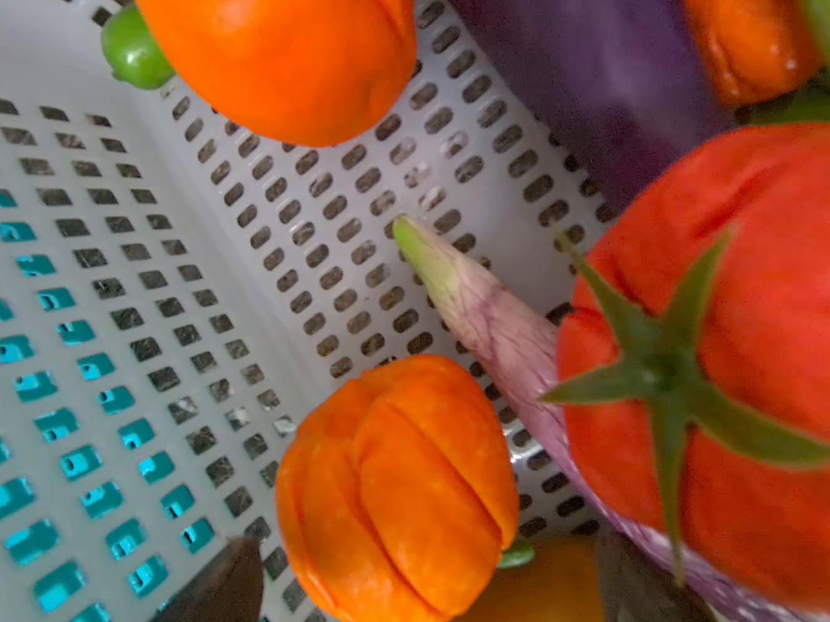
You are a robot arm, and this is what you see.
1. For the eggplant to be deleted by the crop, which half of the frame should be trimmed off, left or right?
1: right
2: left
1: right
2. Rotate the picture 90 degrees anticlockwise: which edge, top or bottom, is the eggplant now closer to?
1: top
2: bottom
1: top
